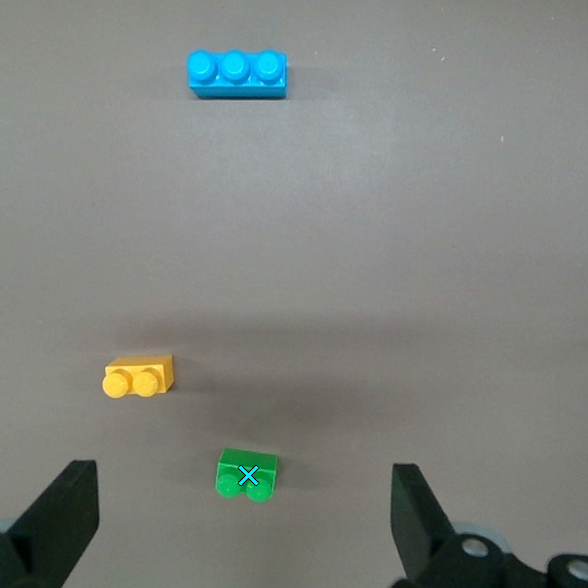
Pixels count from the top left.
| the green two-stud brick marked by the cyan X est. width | 64 mm. |
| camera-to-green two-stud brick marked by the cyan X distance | 527 mm. |
